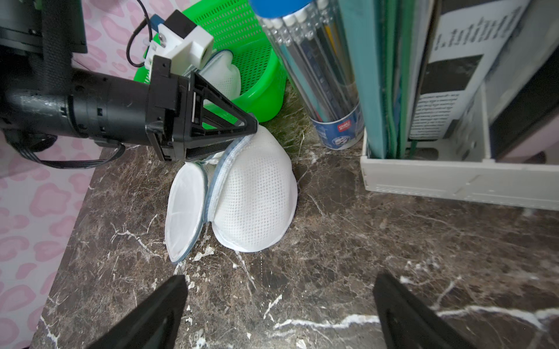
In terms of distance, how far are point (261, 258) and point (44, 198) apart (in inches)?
27.50

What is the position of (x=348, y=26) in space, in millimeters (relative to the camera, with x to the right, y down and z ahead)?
(30, -59, 84)

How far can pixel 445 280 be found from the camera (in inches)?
7.58

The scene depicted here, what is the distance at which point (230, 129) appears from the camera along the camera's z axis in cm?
22.4

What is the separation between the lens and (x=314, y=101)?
0.641 feet

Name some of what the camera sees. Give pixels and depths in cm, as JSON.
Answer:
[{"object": "laundry bag", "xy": [254, 193], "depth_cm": 24.5}]

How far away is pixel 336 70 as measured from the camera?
0.162m

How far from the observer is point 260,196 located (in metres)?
0.247

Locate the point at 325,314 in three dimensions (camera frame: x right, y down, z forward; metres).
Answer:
(0.056, 0.152, 0.228)

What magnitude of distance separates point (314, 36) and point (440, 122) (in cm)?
16.1

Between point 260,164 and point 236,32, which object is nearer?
point 260,164

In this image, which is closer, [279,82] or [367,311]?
[367,311]

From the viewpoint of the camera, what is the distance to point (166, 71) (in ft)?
0.576

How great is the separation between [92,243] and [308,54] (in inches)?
25.77

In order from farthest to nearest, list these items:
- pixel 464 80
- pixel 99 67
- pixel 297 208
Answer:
pixel 99 67 > pixel 297 208 > pixel 464 80

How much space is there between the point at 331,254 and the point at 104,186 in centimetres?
64.4

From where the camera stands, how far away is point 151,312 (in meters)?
0.076

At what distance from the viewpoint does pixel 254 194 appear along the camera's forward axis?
24.4cm
